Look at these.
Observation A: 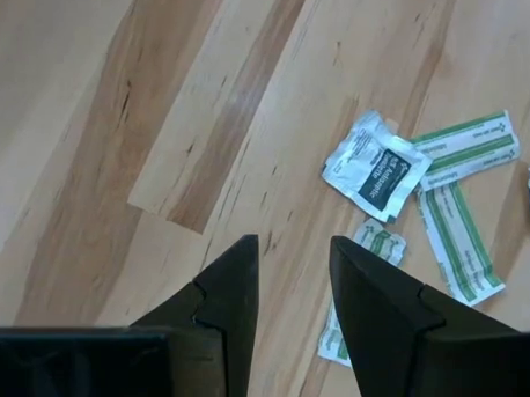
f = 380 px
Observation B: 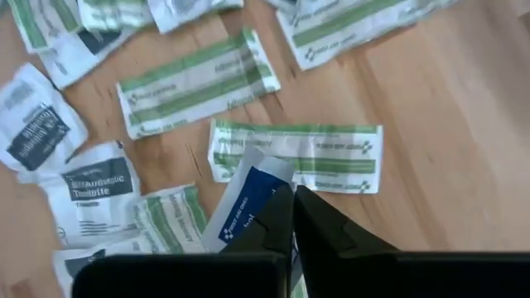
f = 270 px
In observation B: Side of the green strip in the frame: left.
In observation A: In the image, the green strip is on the right.
